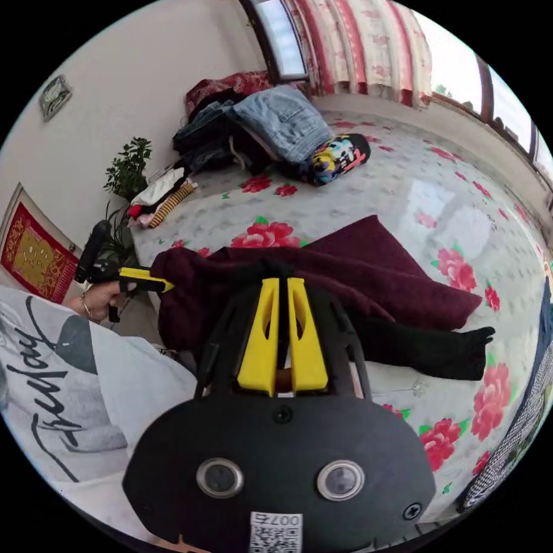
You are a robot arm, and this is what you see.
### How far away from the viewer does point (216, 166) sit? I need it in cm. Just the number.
99

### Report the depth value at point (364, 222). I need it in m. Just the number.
0.51

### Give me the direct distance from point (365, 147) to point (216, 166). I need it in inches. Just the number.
36

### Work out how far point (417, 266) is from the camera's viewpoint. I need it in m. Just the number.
0.39

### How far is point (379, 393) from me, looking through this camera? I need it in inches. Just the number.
11

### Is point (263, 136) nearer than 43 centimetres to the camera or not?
No.

